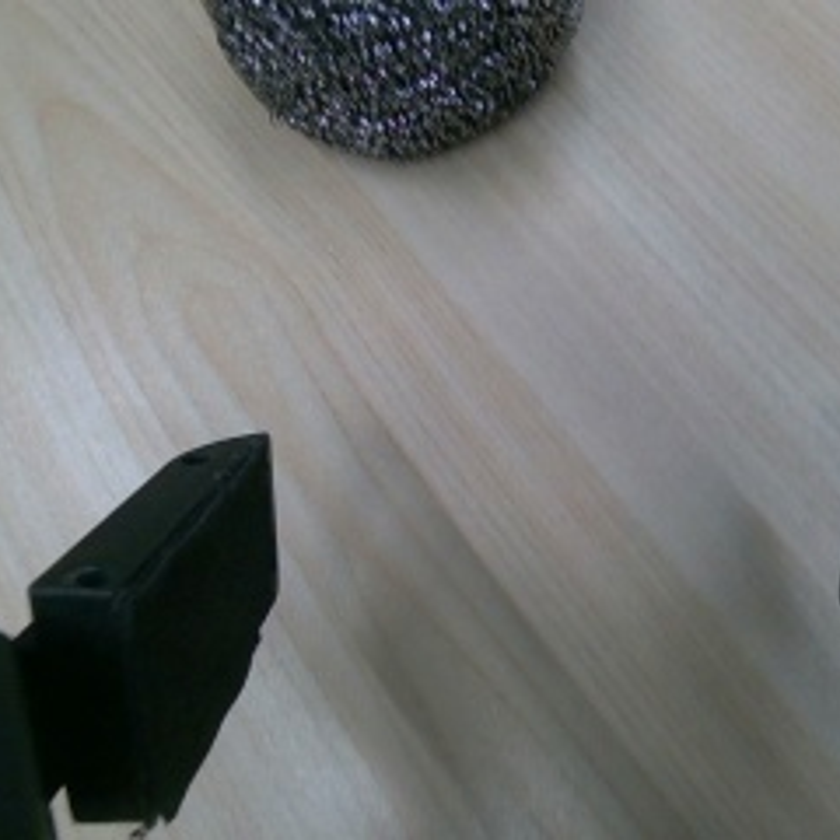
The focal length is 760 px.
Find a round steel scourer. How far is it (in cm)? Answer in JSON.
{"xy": [390, 78], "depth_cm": 11.3}
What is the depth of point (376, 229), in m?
0.134
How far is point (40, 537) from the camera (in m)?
0.126
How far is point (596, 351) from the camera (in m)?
0.126
